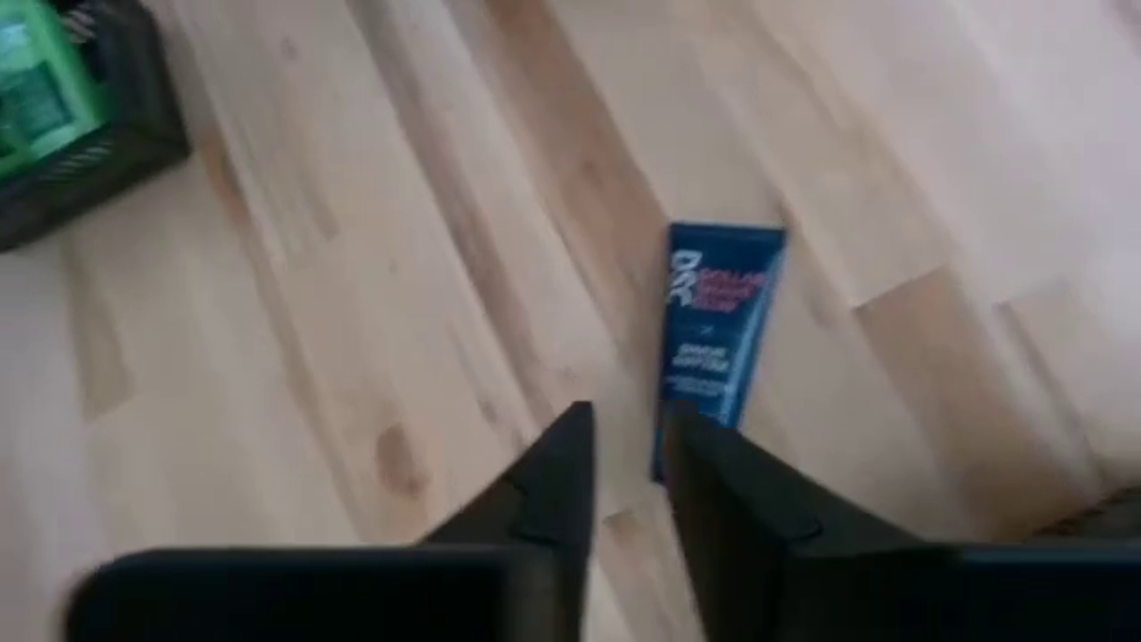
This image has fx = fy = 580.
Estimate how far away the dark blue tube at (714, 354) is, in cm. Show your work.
Real size ≈ 3.3 cm
Opposite edges: (663, 350), (755, 358)
Size in the image = √((755 − 663)² + (358 − 350)²) = 92 px
Distance from the camera = focal length × real size / size in the image = 580 × 3.3 / 92 = 20.8 cm
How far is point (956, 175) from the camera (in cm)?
21.8
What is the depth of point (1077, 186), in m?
0.21
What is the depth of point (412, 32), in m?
0.28
